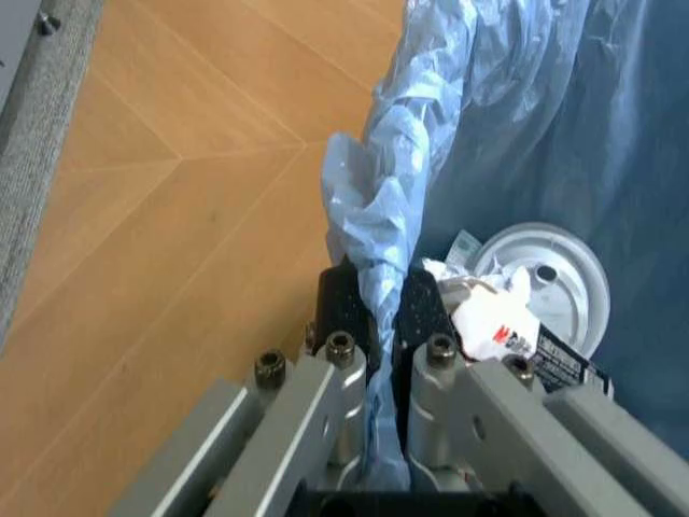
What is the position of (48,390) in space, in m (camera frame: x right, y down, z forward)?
(-0.361, 0.119, 0.424)

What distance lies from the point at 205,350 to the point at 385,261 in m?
0.389

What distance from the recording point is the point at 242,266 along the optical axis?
0.480 metres

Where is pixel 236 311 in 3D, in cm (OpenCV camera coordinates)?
(-14.0, 5.0, 45.8)

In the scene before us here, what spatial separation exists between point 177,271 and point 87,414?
16.2 centimetres

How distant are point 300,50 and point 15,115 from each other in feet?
1.592

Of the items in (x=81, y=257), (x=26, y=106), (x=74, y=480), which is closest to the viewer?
(x=74, y=480)

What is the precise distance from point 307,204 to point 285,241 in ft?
0.183

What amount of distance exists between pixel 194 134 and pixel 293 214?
0.677ft

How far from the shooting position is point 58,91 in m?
0.597

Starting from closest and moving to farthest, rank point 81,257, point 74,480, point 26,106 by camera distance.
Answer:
point 74,480, point 81,257, point 26,106

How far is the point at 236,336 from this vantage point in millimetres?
446

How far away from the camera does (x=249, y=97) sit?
23.32 inches

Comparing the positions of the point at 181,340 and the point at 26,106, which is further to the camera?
the point at 26,106

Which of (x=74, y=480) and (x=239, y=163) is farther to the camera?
(x=239, y=163)

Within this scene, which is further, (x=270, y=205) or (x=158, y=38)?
(x=158, y=38)

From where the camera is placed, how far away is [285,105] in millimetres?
587

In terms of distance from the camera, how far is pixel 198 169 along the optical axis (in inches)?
21.22

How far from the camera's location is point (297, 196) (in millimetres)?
520

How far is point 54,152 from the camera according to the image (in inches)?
21.66

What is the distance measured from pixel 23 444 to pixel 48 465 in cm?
4.1

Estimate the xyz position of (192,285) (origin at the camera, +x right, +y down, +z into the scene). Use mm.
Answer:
(-204, 25, 471)

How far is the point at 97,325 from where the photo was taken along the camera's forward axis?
452 millimetres
